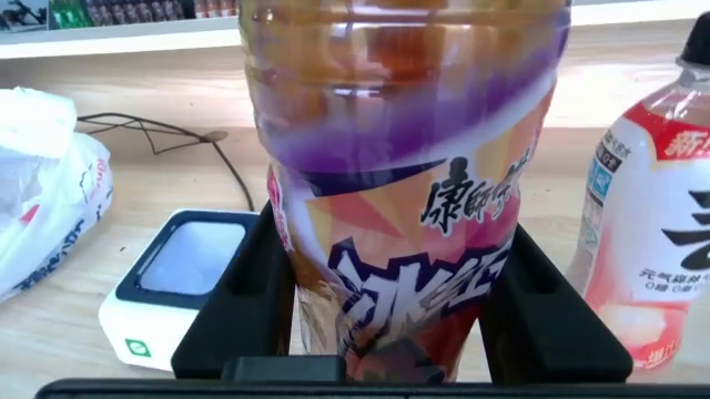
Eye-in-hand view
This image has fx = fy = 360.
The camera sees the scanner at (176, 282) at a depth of 252 mm.
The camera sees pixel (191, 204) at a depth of 448 mm.
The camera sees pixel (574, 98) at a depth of 456 mm.
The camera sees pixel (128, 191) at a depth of 493 mm.
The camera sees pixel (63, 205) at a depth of 366 mm.
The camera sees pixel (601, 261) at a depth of 180 mm.
